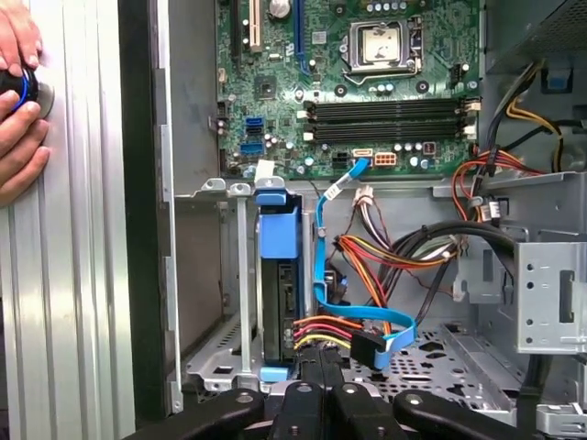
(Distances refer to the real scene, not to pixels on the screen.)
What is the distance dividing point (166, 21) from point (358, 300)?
288mm

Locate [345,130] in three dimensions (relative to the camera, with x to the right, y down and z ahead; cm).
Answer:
(4.9, -8.8, 34.2)

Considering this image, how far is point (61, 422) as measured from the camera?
0.42 meters

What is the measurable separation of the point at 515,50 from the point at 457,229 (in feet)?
0.51

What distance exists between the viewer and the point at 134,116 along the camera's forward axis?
0.677 ft

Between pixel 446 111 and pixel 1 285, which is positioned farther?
pixel 1 285

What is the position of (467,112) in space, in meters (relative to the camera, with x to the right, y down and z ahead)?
(0.157, -0.101, 0.325)

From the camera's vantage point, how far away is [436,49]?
335 millimetres

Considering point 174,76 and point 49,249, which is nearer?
point 174,76

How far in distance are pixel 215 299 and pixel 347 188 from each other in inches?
6.65

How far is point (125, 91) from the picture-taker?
0.21 metres

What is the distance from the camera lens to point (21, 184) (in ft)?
1.28

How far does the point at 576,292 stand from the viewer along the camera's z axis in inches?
7.63

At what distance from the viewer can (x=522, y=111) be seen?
0.29 m

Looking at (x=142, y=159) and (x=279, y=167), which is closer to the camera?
(x=142, y=159)

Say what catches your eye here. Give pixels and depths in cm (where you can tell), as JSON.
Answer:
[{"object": "disk", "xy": [277, 312], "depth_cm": 22.3}, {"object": "blue ribbon cable", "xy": [320, 274]}]

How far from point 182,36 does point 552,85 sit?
33.4 centimetres

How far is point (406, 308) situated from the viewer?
0.36 m
